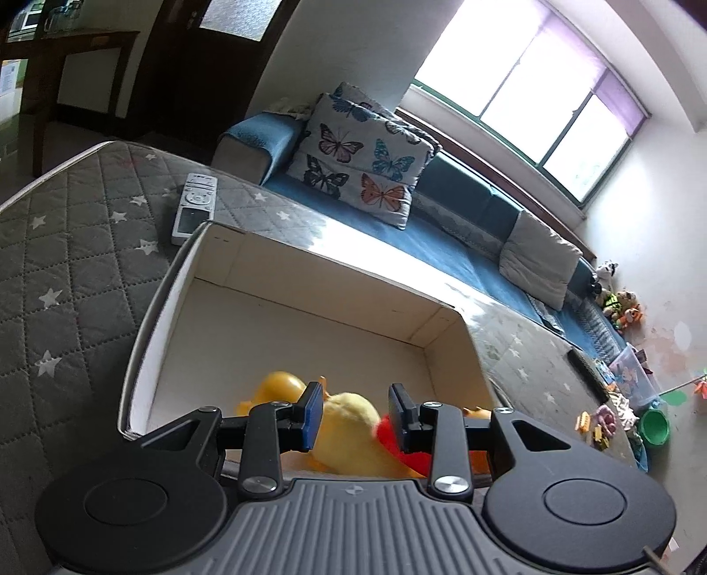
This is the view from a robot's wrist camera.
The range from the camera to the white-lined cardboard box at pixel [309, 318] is 0.3 m.
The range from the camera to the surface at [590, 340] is 1.9 m.
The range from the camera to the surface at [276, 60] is 1.4 m.
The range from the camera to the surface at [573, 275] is 2.0 m.
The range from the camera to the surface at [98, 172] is 0.3 m.
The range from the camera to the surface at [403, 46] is 1.4 m.
